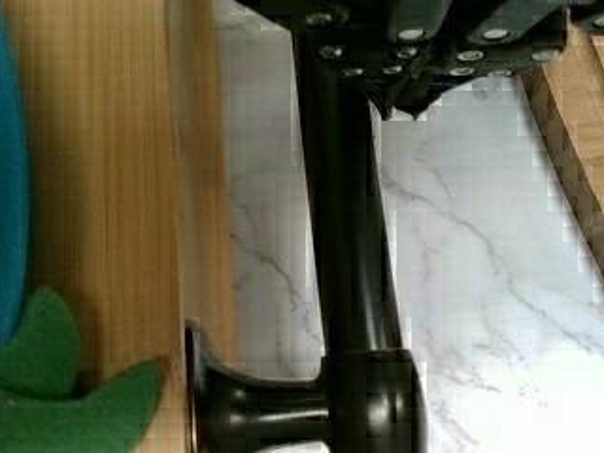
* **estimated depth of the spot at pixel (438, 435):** 21.6 cm.
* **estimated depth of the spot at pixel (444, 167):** 23.8 cm.
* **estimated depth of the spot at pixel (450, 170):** 23.7 cm.
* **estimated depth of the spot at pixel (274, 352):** 22.3 cm.
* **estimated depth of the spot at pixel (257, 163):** 24.1 cm.
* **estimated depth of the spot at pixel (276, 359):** 22.2 cm.
